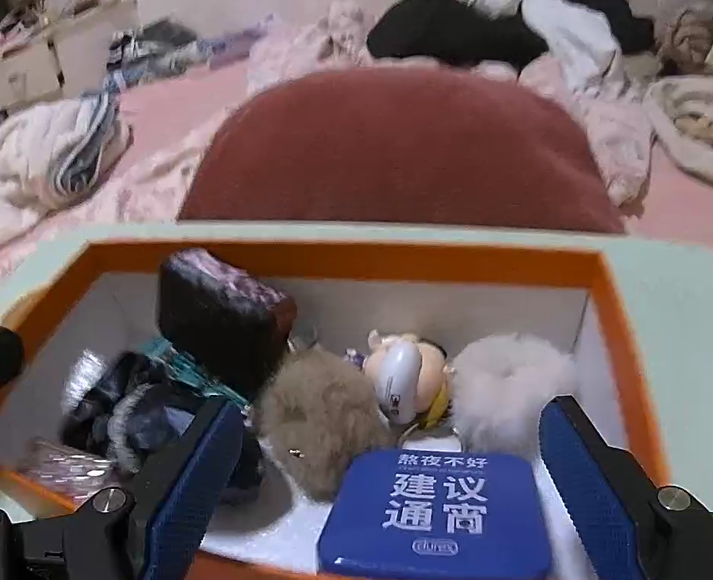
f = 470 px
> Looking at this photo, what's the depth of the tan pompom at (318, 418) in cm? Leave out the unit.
17
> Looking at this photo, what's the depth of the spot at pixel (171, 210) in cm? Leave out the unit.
58
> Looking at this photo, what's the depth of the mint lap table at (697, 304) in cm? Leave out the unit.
22
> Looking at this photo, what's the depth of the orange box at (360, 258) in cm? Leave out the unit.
19
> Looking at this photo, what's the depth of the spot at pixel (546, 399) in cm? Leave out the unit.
17
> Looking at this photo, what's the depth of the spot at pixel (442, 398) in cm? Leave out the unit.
19
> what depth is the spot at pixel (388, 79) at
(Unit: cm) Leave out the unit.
35
